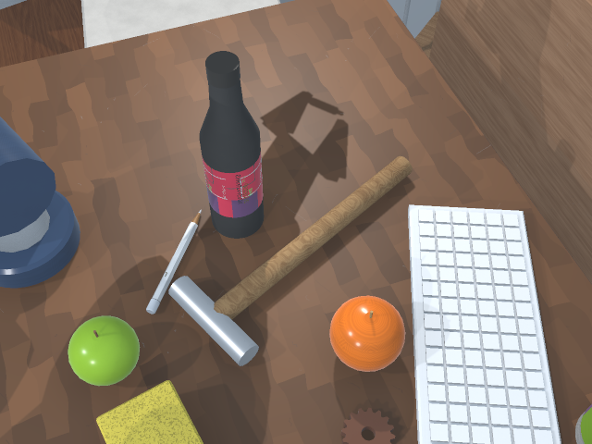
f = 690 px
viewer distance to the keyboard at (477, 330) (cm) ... 69
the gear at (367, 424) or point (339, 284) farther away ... point (339, 284)
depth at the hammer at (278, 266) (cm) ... 73
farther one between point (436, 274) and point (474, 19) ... point (474, 19)
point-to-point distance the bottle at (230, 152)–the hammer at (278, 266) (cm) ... 14
